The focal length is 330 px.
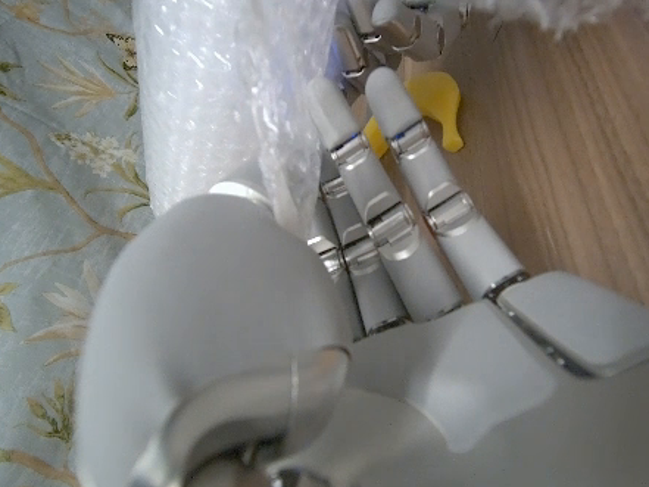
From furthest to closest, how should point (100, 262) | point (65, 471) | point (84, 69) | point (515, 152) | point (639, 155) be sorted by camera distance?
point (84, 69)
point (100, 262)
point (65, 471)
point (515, 152)
point (639, 155)

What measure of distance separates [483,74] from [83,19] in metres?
0.713

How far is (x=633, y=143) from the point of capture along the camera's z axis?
14.8cm

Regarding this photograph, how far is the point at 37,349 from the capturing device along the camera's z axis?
38.0 cm

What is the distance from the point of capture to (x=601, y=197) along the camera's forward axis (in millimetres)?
153

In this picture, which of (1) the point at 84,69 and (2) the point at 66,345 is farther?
(1) the point at 84,69

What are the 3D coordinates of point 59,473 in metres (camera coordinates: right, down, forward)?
(-0.261, 0.210, 0.347)

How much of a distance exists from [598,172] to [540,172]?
3.2cm

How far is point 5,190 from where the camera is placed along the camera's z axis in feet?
1.443

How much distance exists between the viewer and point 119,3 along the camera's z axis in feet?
2.254

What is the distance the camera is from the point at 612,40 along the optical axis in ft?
0.566

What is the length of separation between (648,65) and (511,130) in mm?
74

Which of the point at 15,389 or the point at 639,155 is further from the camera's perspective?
the point at 15,389

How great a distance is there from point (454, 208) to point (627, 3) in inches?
7.30

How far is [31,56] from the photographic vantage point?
55.1 centimetres

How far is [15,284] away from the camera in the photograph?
1.307ft

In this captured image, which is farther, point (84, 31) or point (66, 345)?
point (84, 31)

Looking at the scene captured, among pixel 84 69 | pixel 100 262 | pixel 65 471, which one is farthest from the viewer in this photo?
pixel 84 69

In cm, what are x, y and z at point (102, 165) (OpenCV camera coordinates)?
(-33.2, -10.8, 52.5)

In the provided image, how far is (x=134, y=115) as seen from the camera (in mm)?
592

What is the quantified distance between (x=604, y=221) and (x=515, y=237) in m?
0.046

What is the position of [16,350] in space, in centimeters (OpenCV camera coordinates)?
(-32.1, 10.4, 37.2)
